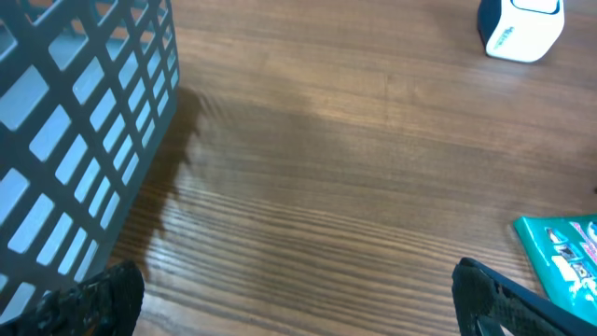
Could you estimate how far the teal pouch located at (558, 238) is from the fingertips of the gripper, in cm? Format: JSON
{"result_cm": 30.8}

